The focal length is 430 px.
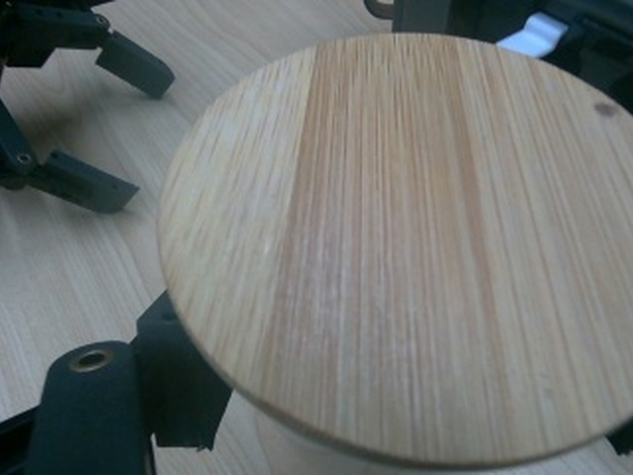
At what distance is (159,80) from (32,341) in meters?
0.154

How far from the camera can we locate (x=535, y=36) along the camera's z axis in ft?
0.384

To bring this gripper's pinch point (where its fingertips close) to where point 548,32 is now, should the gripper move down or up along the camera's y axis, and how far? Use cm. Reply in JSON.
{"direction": "up", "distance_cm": 6.5}

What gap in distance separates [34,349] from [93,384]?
137 mm

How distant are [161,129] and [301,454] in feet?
0.629

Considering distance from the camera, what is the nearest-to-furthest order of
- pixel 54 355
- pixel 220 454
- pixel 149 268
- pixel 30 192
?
pixel 220 454 → pixel 54 355 → pixel 149 268 → pixel 30 192

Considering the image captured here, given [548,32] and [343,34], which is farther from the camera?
[343,34]

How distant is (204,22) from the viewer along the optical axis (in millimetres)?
326

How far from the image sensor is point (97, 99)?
27.5cm

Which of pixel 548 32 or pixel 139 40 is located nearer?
pixel 548 32

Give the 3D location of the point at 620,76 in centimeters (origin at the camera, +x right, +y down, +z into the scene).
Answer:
(8.3, -4.4, 11.0)

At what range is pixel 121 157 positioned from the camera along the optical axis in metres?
0.242

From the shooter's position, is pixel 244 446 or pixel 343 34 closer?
pixel 244 446

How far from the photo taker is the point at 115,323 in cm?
18.2

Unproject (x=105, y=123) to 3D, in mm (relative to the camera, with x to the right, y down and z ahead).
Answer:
(-121, -66, 261)

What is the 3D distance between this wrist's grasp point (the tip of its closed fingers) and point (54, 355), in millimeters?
142

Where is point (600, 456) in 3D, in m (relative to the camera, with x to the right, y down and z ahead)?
(0.095, 0.073, 0.135)

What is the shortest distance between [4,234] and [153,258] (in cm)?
7.4

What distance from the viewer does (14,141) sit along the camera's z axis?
0.592 feet

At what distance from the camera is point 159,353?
7.5 centimetres

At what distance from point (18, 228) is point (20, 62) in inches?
3.48

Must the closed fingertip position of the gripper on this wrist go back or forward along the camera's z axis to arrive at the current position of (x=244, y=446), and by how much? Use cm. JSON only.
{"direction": "forward", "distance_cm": 3.9}

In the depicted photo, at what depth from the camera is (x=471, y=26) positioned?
0.468ft

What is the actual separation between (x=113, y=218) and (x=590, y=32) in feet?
0.678

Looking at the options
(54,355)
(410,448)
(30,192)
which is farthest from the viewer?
(30,192)

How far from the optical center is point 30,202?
0.225 m

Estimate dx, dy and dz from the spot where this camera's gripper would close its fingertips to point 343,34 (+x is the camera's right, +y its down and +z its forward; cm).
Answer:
(0.0, -15.1, 19.4)
